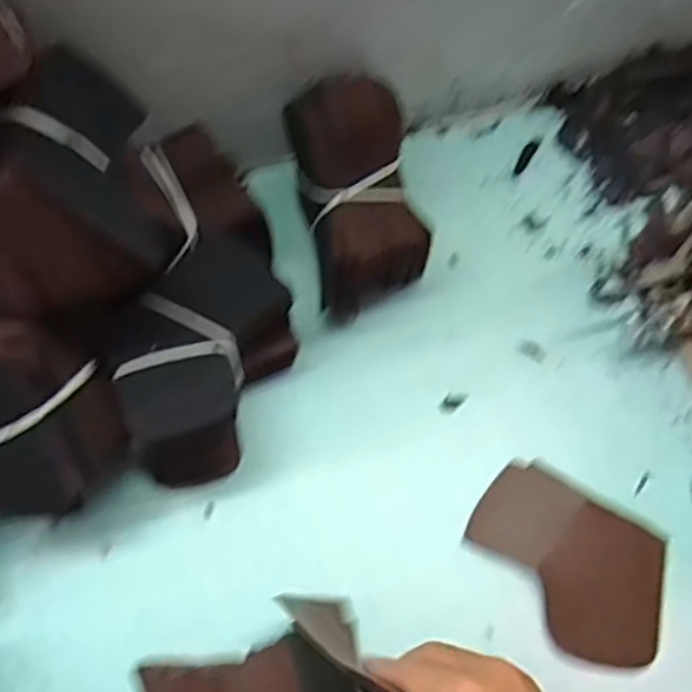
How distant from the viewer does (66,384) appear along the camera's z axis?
1.397 ft

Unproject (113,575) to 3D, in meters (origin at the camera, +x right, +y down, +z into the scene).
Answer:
(-0.156, 0.154, 0.483)

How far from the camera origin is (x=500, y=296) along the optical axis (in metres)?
0.557

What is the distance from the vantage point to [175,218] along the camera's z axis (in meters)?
0.508

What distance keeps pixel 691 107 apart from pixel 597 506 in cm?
34.1

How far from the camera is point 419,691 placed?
1.165 feet

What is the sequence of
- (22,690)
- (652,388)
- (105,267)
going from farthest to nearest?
(652,388), (22,690), (105,267)

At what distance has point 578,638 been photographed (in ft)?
1.503

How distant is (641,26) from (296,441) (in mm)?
423

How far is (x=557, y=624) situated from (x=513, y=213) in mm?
311

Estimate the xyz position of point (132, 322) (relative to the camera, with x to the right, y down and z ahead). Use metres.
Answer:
(-0.137, -0.015, 0.464)

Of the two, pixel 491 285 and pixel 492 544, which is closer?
pixel 492 544

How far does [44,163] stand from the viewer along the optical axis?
388 millimetres

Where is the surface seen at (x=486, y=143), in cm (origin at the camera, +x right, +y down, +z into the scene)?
(11.9, -17.2, 61.2)

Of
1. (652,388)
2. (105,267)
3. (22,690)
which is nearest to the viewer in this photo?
(105,267)

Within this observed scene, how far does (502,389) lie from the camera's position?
1.718ft

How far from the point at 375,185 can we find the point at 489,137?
15.6cm

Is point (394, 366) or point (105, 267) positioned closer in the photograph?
point (105, 267)

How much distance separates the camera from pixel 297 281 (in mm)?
545

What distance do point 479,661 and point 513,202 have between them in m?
0.367

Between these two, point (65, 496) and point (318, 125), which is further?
point (318, 125)

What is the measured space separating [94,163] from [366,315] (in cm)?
21.7

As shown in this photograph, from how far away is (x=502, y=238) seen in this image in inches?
22.81
